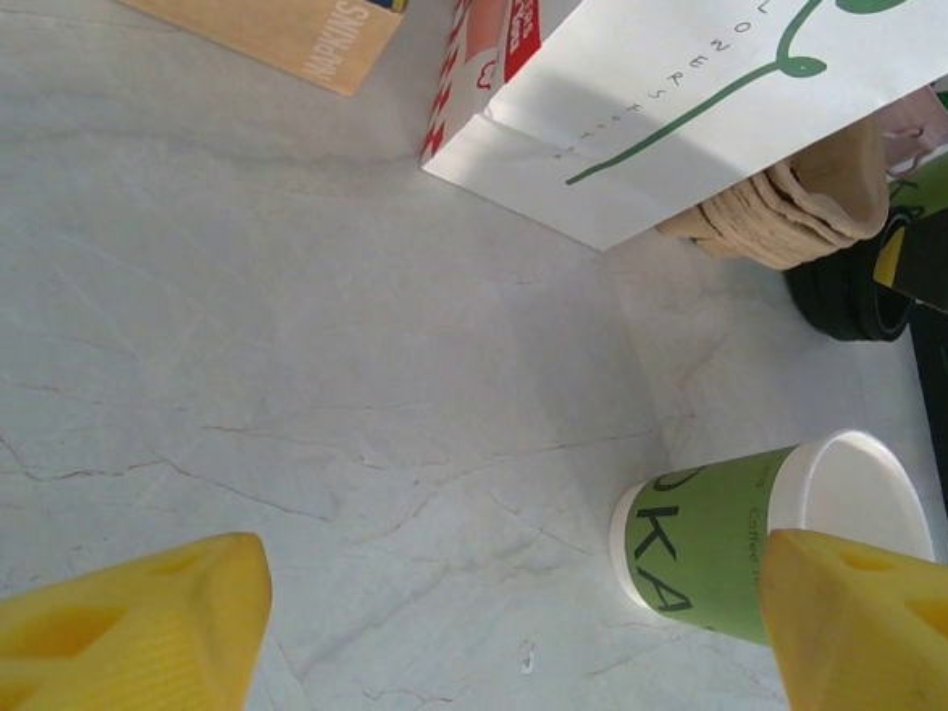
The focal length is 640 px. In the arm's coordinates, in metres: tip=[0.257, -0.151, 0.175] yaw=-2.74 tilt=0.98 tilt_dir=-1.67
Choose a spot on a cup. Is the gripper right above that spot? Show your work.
Cup: at (690, 529)
Going straight down, the gripper lands at: (242, 565)
Gap right in the image ~ 0.156 m
Gap up in the image ~ 0.013 m
Image right, in the arm's axes = (cos(yaw), sin(yaw)) = (cos(-2.74), sin(-2.74)) = (-0.920, -0.391)
Image up, in the arm's axes = (-sin(yaw), cos(yaw)) = (0.391, -0.920)
Move = gap right * image right + gap up * image up = 0.156 * (-0.920, -0.391) + 0.013 * (0.391, -0.920) = (-0.138, -0.073) m
Target = tip + move = (0.257, -0.151) + (-0.138, -0.073) = (0.119, -0.224) m
Distance to move = sqrt((-0.138)**2 + (-0.073)**2) = 0.156 m
Lined up (within 0.02 m)? 0.156 >= 0.02, so no
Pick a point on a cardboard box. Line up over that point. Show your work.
Cardboard box: at (625, 73)
Going straight down, the gripper lands at: (242, 565)
Gap right in the image ~ 0.080 m
Gap up in the image ~ 0.163 m
Image right, in the arm's axes = (cos(yaw), sin(yaw)) = (cos(-2.74), sin(-2.74)) = (-0.920, -0.391)
Image up, in the arm's axes = (-sin(yaw), cos(yaw)) = (0.391, -0.920)
Move = gap right * image right + gap up * image up = 0.080 * (-0.920, -0.391) + 0.163 * (0.391, -0.920) = (-0.010, -0.181) m
Target = tip + move = (0.257, -0.151) + (-0.010, -0.181) = (0.247, -0.332) m
Distance to move = sqrt((-0.010)**2 + (-0.181)**2) = 0.181 m
Lined up already (within 0.02 m)? 0.181 >= 0.02, so no
